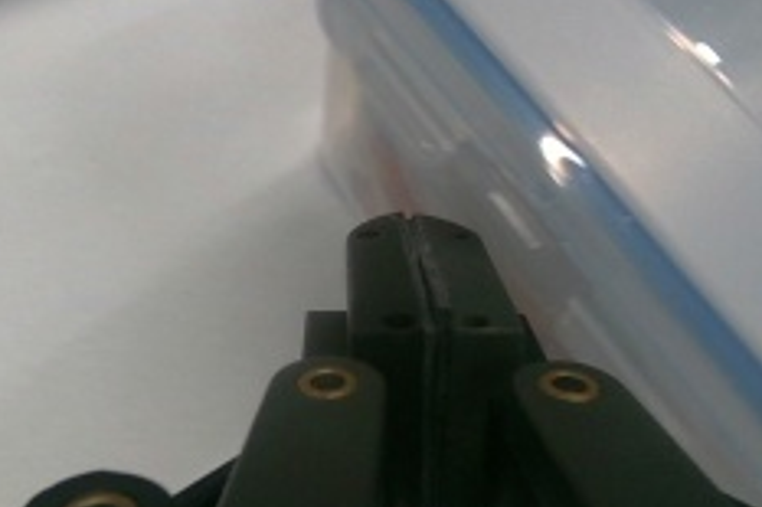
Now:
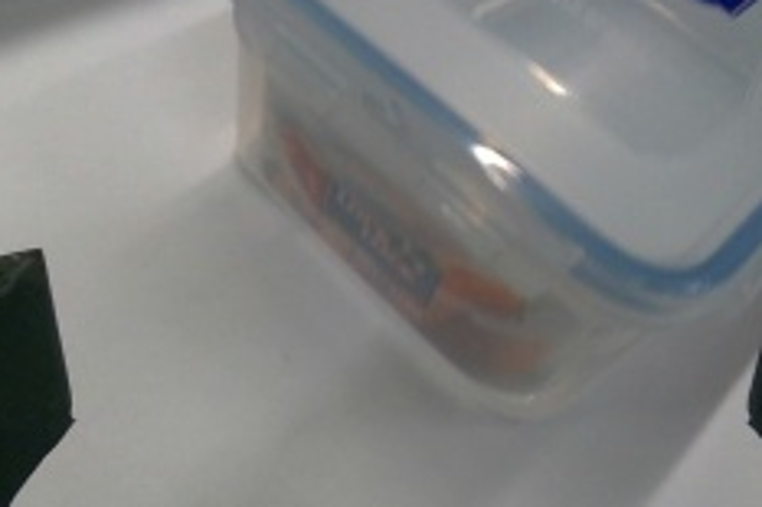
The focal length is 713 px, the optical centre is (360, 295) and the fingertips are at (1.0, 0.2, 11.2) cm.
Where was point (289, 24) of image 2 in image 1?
[396, 31]
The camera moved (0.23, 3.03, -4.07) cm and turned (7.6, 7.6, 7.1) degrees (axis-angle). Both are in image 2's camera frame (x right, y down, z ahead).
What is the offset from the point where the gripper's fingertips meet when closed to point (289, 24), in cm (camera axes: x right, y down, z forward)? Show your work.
Same point in image 1: (396, 31)
Lens distortion: small
Without the rotation = (396, 31) rotated by (-7.6, -7.6, -7.1) degrees = (276, 136)
Parallax in y = 136 − 24 = 112 px
Pixels from centre = 136 − 295 = -159 px
Depth = (focal length × move down − pixels from centre × move ahead) / parallax = (713 × 3.03 − (-159) × (-4.07)) / 112 = (2160.39 − 647.13) / 112 = 1513.26 / 112 = 13.5 cm
Right of the camera = (x − centre x) × depth / focal length = (289 − 360) × 13.5 / 713 = -1.3 cm
Down from the camera = (y − centre y) × depth / focal length = (24 − 295) × 13.5 / 713 = -5.1 cm
From the fingertips = (right, down, depth) − fingertips = (-1.3, -5.1, 13.5) − (1.0, 0.2, 11.2) = (-2.3, -5.3, 2.3) cm
Is that point where the fingertips would close? no
